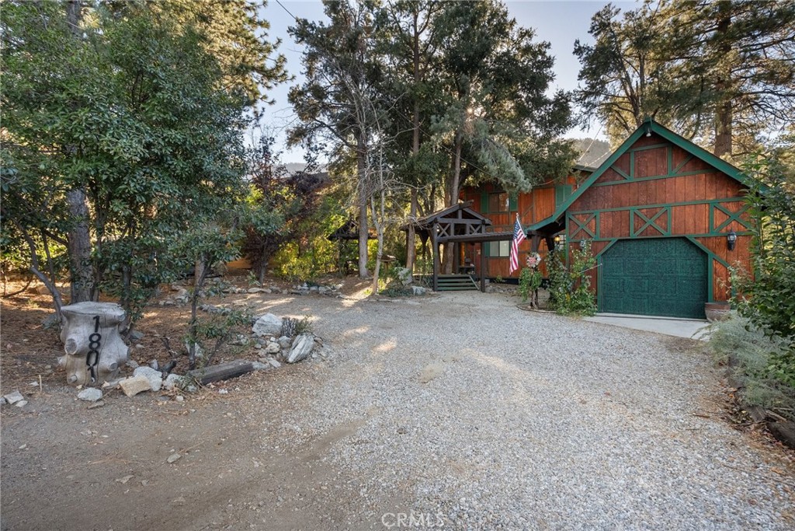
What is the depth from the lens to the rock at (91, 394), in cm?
362.9
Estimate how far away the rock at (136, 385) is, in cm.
379.5
